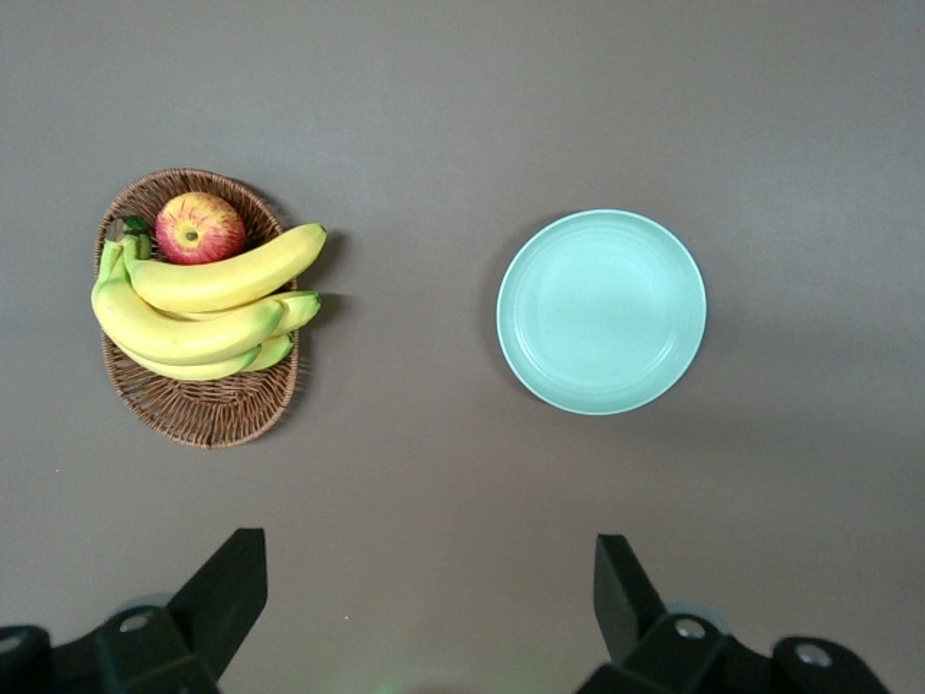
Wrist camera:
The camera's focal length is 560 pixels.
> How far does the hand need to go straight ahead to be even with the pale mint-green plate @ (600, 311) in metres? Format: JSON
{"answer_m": 0.399}
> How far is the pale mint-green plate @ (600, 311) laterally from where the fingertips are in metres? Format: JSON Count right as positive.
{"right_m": 0.142}
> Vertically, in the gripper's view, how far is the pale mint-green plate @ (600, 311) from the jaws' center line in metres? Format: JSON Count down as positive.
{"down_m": -0.069}
